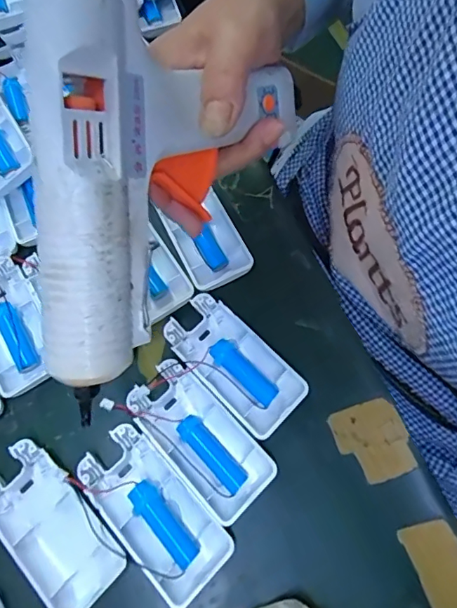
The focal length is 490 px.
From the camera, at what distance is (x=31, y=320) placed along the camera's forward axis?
0.334 meters

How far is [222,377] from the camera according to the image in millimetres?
320

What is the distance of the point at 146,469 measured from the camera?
312mm

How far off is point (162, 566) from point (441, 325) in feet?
0.647

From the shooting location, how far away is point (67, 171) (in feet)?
0.619

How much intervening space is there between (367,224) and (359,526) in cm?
17.7

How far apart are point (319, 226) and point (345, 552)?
217 millimetres

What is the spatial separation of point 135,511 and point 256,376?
0.104 m

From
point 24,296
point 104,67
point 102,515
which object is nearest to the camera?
point 104,67

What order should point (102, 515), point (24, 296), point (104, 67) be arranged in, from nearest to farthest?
point (104, 67) → point (102, 515) → point (24, 296)

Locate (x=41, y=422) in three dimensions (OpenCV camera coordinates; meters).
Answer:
(-0.121, 0.074, 0.321)

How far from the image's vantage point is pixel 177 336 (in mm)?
328

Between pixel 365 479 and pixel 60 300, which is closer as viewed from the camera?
pixel 60 300

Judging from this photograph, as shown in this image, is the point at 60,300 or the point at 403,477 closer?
the point at 60,300

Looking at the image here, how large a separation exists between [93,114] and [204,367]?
0.585 ft

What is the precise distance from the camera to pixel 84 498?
29.3cm

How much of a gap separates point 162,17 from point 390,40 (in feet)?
0.867

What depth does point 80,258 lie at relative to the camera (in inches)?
7.84

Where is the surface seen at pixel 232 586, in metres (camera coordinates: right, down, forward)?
(0.001, 0.156, 0.295)

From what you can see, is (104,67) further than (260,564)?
No

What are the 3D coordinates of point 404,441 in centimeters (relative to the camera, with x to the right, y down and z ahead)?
(10.7, 8.1, 31.6)

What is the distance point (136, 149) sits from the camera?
0.213m

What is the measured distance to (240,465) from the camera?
1.011 ft
